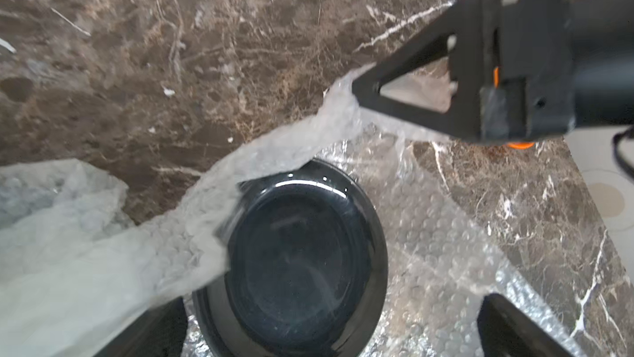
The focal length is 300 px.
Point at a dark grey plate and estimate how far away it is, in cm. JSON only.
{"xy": [299, 278], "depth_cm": 22.8}
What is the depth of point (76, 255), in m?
0.154
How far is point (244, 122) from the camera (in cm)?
25.0
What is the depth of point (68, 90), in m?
0.202
